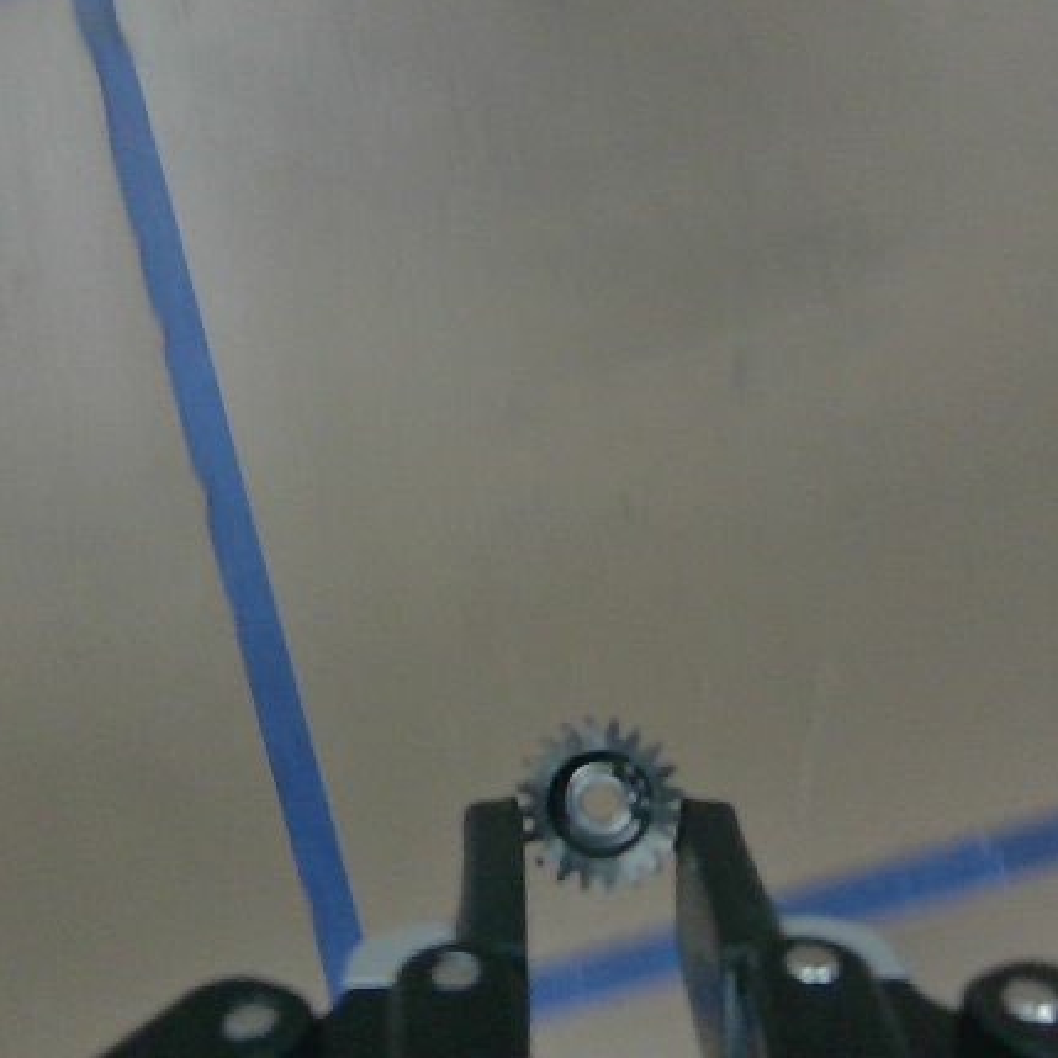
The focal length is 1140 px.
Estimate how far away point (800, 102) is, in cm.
24.8
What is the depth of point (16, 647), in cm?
25.0
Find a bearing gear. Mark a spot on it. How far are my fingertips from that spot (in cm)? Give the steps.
Where the fingertips would meet: pixel (602, 886), depth ≈ 16.0 cm
Bearing gear: pixel (600, 805), depth ≈ 16.5 cm
Forward = object depth - fingertip depth = 16.5 - 16.0 = 0.5 cm
Right of the fingertips ≈ 0.0 cm
Down from the fingertips ≈ -1.0 cm
Distance = sqrt(forward^2 + right^2 + down^2) = sqrt(0.5^2 + 0.0^2 + (-1.0)^2) = 1.1 cm
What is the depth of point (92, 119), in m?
0.26
